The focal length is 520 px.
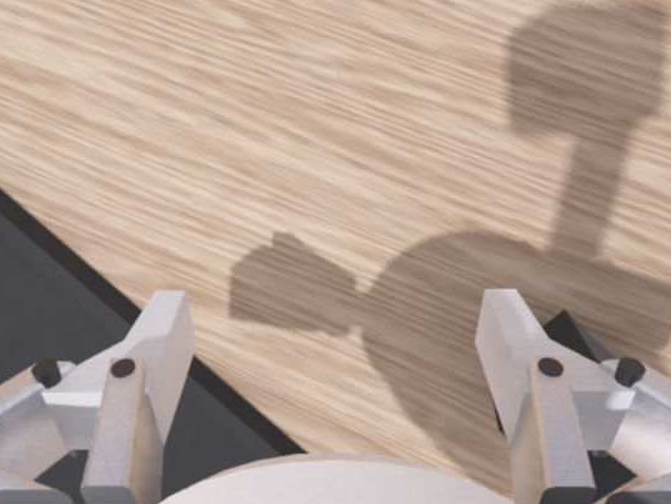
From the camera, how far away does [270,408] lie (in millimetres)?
201

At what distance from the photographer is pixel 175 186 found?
182 mm

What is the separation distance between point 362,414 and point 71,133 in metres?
0.147

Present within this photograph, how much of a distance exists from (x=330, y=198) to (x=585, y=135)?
0.080 m

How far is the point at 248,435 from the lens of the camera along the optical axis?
193mm

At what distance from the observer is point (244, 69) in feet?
0.545

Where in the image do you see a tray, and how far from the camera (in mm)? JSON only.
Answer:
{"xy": [35, 322], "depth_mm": 205}

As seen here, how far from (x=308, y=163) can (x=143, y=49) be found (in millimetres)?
67

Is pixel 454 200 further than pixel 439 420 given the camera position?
No

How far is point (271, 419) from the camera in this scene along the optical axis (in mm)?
202

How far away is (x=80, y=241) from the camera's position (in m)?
0.195

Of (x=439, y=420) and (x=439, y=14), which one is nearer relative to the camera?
(x=439, y=14)

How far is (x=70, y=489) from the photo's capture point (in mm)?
227

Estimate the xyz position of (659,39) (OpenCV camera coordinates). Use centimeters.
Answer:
(9.0, -5.9, 14.4)

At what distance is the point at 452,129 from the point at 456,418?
0.331 ft

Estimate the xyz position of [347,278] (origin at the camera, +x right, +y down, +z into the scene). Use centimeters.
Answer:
(0.4, 0.9, 18.0)

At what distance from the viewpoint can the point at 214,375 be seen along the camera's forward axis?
20.0 centimetres
